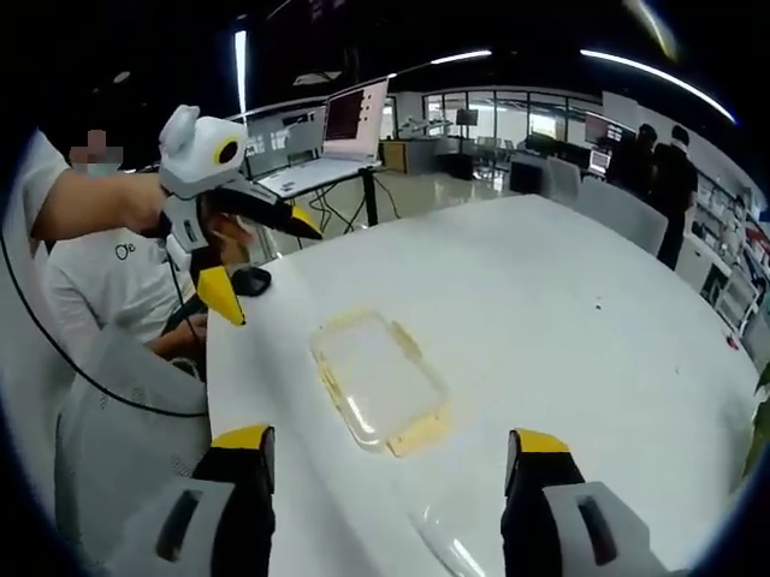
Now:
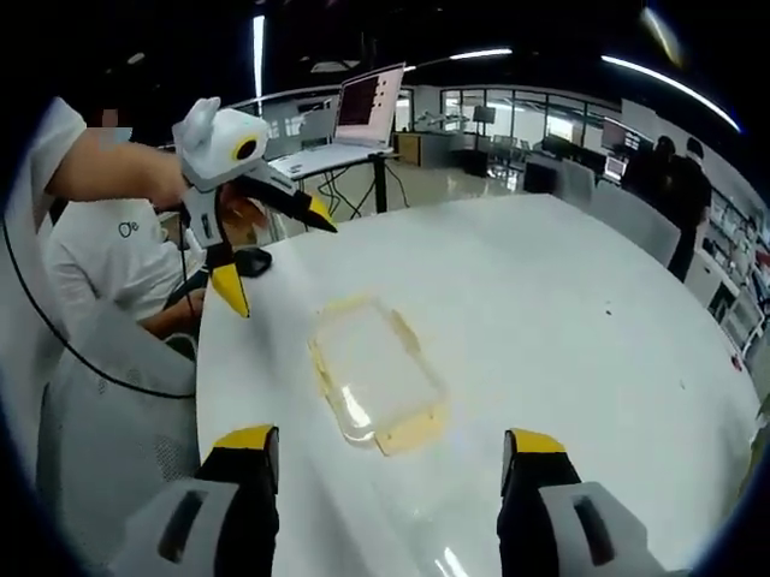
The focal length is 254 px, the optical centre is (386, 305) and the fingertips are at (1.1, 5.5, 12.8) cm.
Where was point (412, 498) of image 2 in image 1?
[420, 497]
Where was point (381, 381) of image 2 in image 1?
[387, 389]
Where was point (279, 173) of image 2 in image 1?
[262, 186]
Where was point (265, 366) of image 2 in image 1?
[273, 382]
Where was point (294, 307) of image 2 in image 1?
[296, 323]
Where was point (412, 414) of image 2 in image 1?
[420, 417]
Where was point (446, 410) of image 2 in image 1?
[450, 411]
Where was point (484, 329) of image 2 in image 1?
[480, 333]
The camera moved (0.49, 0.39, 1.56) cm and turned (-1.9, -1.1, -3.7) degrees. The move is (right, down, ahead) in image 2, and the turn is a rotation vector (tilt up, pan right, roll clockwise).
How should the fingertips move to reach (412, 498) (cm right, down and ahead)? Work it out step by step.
In image 1: (420, 497)
Lens distortion: too large to triangulate
Depth by eye ~ 15.9 cm
Right of the camera ~ 2.1 cm
Down from the camera ~ 15.4 cm
Offset = (right, down, depth) - fingertips = (2.1, 15.4, 15.9) - (1.1, 5.5, 12.8) = (1.0, 9.9, 3.1) cm
Between the fingers? no
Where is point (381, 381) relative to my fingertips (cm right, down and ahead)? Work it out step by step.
In image 1: (387, 389)
Lens distortion: small
With the camera's turn undone = (387, 389) rotated by (1.9, 1.1, 3.7) degrees = (387, 380)
Disparity in x = 387 - 381 = 6 px, too small to triangulate
Depth by eye ~ 24.7 cm
Right of the camera ~ -0.4 cm
Down from the camera ~ 7.6 cm
Offset = (right, down, depth) - fingertips = (-0.4, 7.6, 24.7) - (1.1, 5.5, 12.8) = (-1.5, 2.1, 11.9) cm
Between the fingers? no
